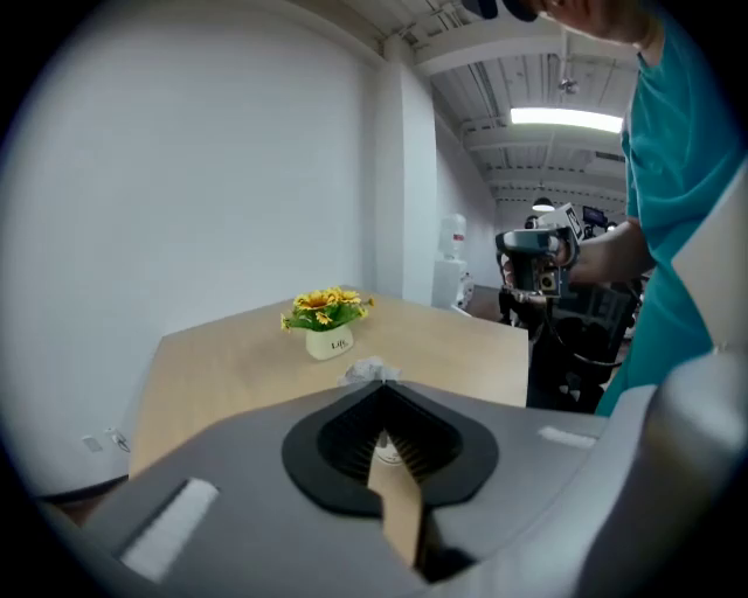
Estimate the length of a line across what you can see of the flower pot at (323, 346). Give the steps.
Actual size ≈ 12.2 cm
Edge pixels: (306, 346), (352, 340)
Size in the image = sqrt((352 - 306)^2 + (346 - 340)^2) = 46 px
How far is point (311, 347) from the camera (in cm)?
42.6
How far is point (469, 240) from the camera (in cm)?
310.9
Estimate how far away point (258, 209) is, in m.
0.67
